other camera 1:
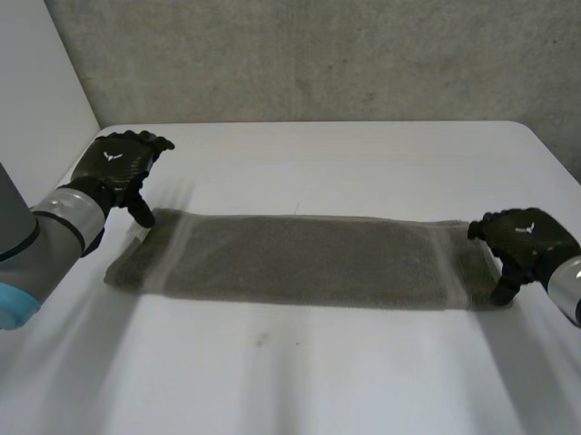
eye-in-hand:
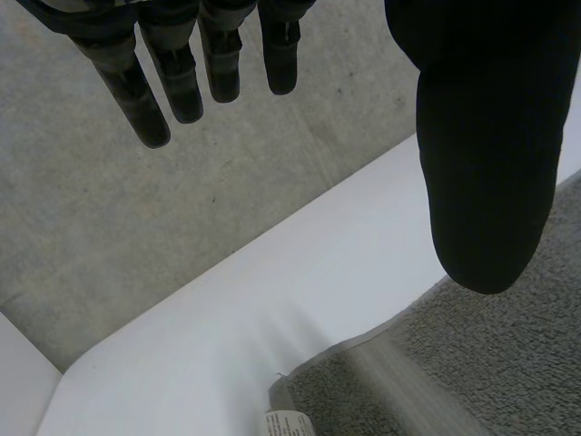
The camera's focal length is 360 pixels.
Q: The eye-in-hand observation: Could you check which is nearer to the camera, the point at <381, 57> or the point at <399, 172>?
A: the point at <399, 172>
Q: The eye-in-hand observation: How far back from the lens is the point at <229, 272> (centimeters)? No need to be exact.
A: 58 cm
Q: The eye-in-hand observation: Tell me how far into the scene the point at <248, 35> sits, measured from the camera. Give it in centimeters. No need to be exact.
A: 60 cm
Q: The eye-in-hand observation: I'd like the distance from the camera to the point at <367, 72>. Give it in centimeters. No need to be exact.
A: 69 cm
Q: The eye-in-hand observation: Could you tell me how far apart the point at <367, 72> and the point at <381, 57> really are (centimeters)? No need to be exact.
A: 4 cm
